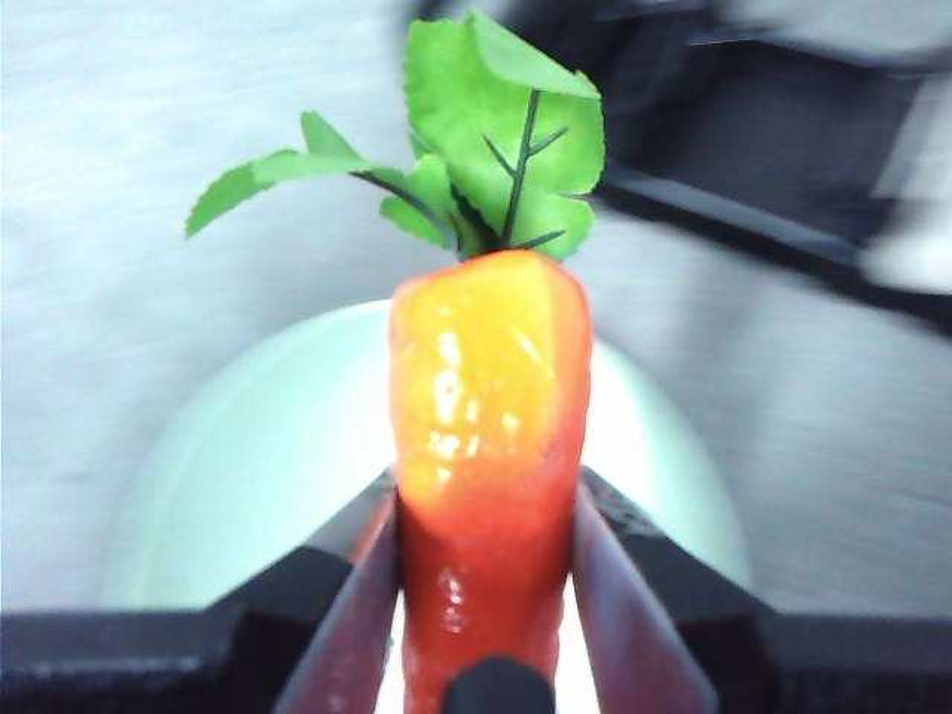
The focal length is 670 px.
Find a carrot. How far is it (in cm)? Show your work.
Position in the image: (491, 333)
Edges: (397, 482), (574, 482)
Size in pixels = 574 - 397 = 177 px
Real size ≈ 2.9 cm
Depth = focal length × real size / size in pixels = 670 × 2.9 / 177 = 11.0 cm
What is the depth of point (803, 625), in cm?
7.1
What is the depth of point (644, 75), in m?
0.30
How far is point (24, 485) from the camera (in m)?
0.29
